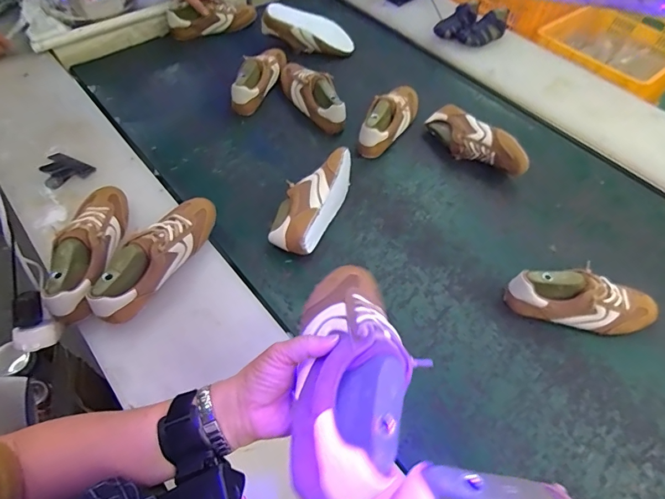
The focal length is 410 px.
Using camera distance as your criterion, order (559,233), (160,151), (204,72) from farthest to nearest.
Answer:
(204,72) > (160,151) > (559,233)

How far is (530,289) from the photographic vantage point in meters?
0.699

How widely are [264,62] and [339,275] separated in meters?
0.733

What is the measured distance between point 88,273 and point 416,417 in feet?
1.821

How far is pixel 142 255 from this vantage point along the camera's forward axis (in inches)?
24.78

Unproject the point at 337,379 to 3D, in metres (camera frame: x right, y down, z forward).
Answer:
(0.004, 0.106, 0.335)

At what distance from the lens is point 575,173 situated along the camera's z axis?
96.9cm

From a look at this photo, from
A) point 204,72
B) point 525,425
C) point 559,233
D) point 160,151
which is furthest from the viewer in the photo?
point 204,72

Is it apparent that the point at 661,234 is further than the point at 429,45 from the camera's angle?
No

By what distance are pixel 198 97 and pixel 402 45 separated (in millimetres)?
627

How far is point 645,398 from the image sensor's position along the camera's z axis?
0.680m

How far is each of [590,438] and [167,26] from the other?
1.399 metres

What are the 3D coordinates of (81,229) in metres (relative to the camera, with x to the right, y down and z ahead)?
(-0.393, -0.032, 0.646)

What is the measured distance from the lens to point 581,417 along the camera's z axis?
655 millimetres

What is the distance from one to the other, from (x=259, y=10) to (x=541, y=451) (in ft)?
4.479

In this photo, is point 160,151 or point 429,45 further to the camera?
point 429,45

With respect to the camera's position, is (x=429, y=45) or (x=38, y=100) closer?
(x=38, y=100)

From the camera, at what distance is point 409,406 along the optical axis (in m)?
0.646

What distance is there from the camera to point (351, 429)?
303 mm

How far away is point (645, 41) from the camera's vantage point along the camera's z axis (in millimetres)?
1731

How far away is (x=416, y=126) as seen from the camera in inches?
40.52

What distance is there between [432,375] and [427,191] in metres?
0.416

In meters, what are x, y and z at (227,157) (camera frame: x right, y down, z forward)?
(-0.239, -0.208, 0.942)
